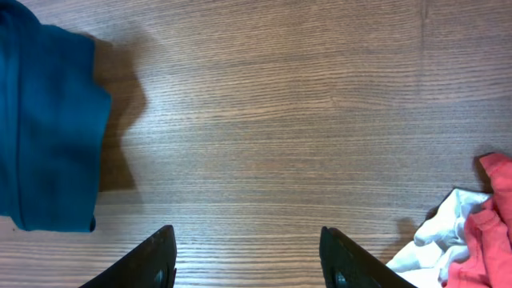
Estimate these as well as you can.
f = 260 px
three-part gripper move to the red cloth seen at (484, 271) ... Right 20.0 cm, down 12.3 cm, forward 8.7 cm.
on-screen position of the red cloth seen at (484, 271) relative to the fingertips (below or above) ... Below.
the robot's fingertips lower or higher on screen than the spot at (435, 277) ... Higher.
